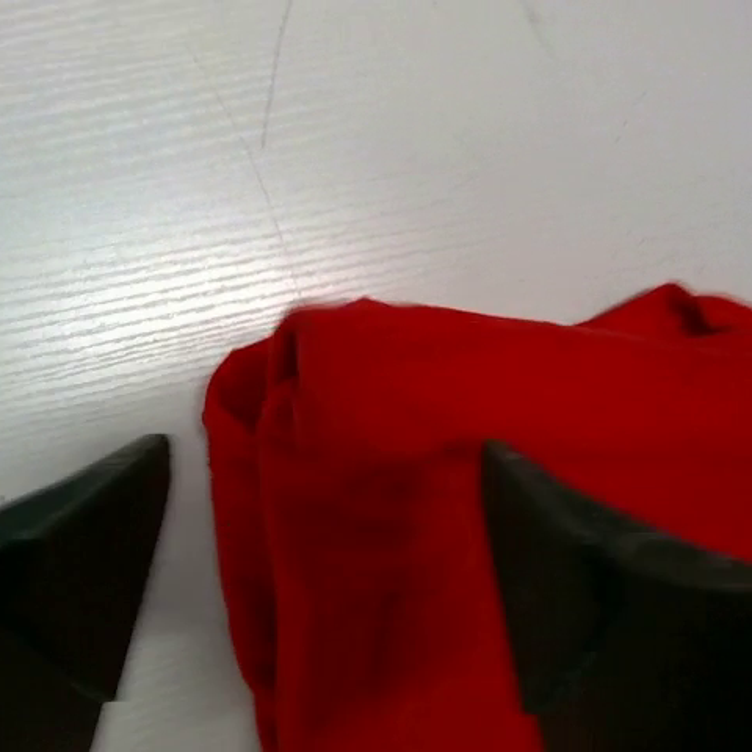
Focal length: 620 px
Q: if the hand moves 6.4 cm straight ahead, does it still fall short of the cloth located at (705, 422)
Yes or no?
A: no
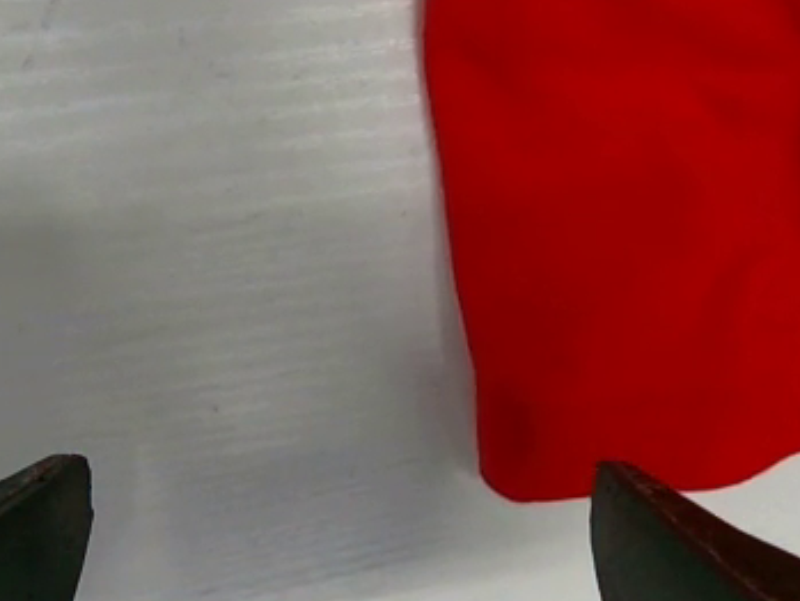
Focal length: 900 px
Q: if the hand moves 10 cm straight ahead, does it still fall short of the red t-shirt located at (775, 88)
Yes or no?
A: no
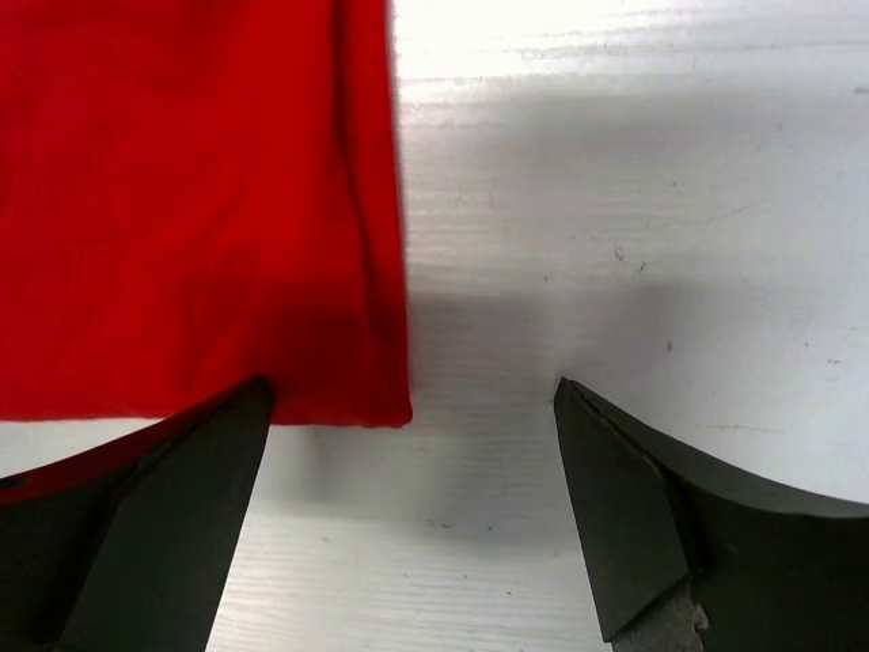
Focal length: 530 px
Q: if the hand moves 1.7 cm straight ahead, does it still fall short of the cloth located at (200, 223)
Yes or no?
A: yes
